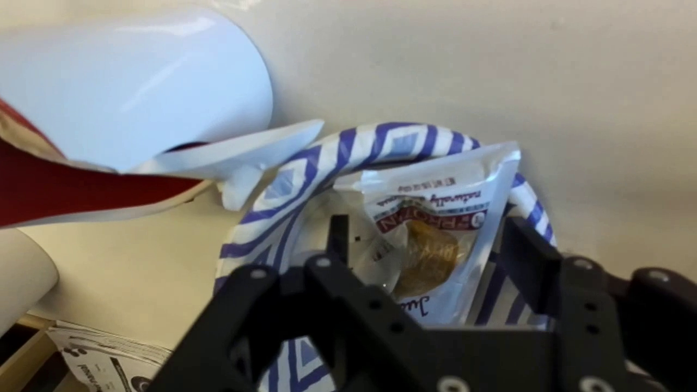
The spot at (107, 65) lies at roughly 112 mm from the camera.
Relative to the camera, the sachet seen at (436, 239) sits at a depth of 166 mm.
The white cup seen at (164, 82) and the plate seen at (239, 250) are 65 mm apart.
The white cup seen at (164, 82) has a depth from the camera of 126 mm.
The distance between the camera and the plate seen at (239, 250) comes out to 153 mm.
